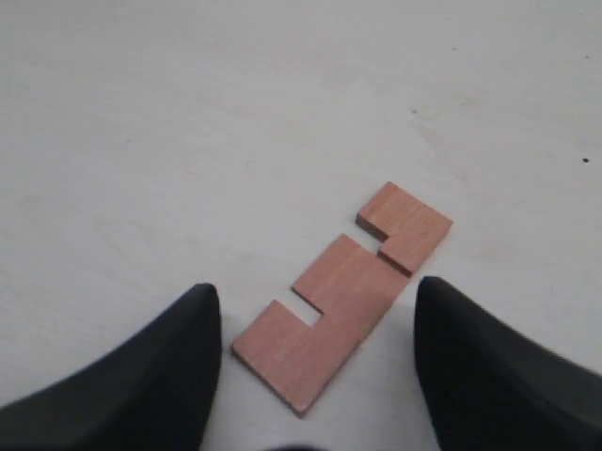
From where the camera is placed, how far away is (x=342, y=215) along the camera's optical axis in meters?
0.155

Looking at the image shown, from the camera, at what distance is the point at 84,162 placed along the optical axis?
16.4 centimetres

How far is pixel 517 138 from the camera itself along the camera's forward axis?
182 millimetres

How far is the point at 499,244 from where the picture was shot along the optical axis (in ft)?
0.496

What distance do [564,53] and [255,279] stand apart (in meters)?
0.184

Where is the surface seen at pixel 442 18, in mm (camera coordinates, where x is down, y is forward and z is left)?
(-94, 233, -71)

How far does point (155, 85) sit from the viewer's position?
0.191 m

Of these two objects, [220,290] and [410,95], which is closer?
[220,290]

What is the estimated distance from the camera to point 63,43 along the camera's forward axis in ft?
0.673

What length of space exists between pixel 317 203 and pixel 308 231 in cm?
1.2

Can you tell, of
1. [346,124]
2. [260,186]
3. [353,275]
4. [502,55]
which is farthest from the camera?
[502,55]

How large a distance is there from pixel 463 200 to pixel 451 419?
0.087 m

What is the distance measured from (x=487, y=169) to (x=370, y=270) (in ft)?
0.216

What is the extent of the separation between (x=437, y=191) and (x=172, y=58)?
125mm

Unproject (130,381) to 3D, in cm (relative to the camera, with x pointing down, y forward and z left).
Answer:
(2.7, 7.2, 2.6)

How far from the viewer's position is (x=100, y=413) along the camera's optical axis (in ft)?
0.200

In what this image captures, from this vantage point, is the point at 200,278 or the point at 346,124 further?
the point at 346,124

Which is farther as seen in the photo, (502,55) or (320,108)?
(502,55)

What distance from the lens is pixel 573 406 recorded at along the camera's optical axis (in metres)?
0.060

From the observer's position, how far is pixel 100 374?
7.4 centimetres

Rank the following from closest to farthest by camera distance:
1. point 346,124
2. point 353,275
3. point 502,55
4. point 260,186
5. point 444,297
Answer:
point 444,297
point 353,275
point 260,186
point 346,124
point 502,55

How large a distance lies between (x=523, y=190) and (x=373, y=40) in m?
0.099

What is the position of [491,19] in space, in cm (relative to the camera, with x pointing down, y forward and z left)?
(-9.4, 23.4, -9.6)
